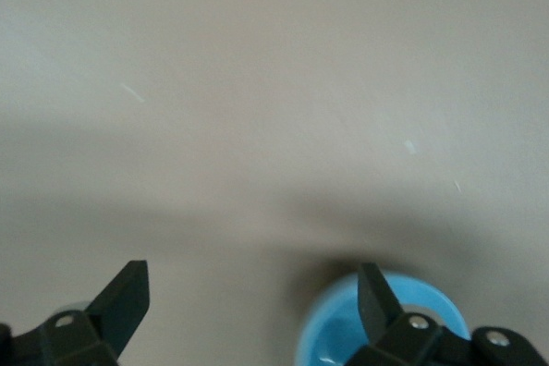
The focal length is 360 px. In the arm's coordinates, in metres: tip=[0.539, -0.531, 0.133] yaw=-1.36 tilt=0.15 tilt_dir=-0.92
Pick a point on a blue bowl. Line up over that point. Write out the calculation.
Blue bowl: at (333, 338)
Where the gripper would land: (241, 219)
Error right in the image ≈ 0.069 m
Error up in the image ≈ -0.092 m
Image right, in the arm's axes = (cos(yaw), sin(yaw)) = (cos(-1.36), sin(-1.36)) = (0.209, -0.978)
Image up, in the arm's axes = (-sin(yaw), cos(yaw)) = (0.978, 0.209)
Move = error right * image right + error up * image up = 0.069 * (0.209, -0.978) + (-0.092) * (0.978, 0.209) = (-0.076, -0.087) m
Goal = tip + move = (0.539, -0.531) + (-0.076, -0.087) = (0.463, -0.618) m
Length of the move = sqrt((-0.076)^2 + (-0.087)^2) = 0.116 m
Lined up already (within 0.02 m)? 0.116 >= 0.02, so no
